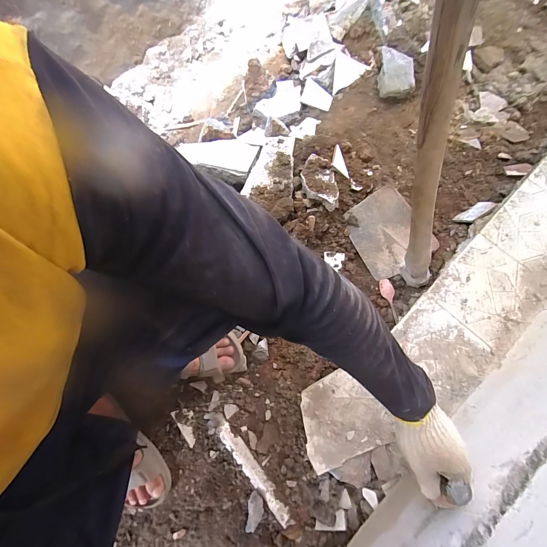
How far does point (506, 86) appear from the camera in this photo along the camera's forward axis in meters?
0.885

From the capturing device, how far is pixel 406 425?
357 mm

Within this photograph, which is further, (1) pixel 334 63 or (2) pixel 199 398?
(1) pixel 334 63

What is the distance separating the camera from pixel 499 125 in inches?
32.94

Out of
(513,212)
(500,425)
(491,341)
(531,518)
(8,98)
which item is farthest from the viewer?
(513,212)

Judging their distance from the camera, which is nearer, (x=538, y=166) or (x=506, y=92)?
(x=538, y=166)

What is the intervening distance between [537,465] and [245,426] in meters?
0.499

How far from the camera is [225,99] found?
3.155ft

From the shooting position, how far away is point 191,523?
0.594m

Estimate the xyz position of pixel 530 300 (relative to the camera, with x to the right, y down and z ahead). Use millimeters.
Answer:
(541, 56, 607)

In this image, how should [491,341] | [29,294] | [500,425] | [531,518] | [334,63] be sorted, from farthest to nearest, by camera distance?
1. [334,63]
2. [491,341]
3. [500,425]
4. [531,518]
5. [29,294]

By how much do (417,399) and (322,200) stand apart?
491 millimetres

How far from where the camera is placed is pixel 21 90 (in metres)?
0.114

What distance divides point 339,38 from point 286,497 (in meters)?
1.215

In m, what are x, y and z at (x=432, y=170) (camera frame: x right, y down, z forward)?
(0.212, -0.137, 0.384)

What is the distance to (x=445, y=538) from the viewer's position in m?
0.366

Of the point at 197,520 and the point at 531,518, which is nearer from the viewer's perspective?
the point at 531,518

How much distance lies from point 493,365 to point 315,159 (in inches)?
23.48

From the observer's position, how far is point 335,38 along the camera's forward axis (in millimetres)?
870

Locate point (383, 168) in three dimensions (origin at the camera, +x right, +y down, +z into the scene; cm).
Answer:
(31.4, -30.1, 82.3)

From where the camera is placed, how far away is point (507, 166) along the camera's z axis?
0.791 m

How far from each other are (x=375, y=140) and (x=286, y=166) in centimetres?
29.3

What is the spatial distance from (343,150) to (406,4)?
55.7 centimetres
